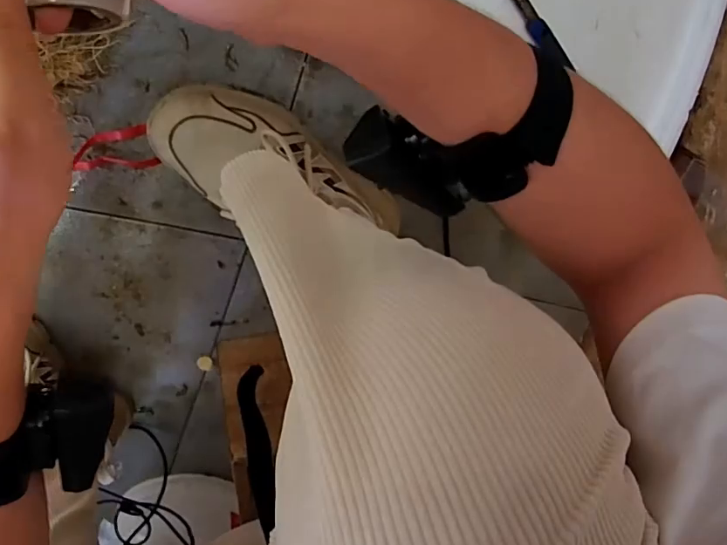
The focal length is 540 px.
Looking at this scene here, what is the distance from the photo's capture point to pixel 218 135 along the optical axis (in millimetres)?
450

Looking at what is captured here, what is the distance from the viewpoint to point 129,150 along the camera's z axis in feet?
1.561

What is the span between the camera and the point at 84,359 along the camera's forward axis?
58.6 cm

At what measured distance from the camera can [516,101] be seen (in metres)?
0.202

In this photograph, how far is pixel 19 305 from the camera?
0.173 m

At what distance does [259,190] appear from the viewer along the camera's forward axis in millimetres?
321

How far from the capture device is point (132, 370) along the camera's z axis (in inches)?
24.17

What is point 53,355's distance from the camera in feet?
1.848

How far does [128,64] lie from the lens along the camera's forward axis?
1.424 ft
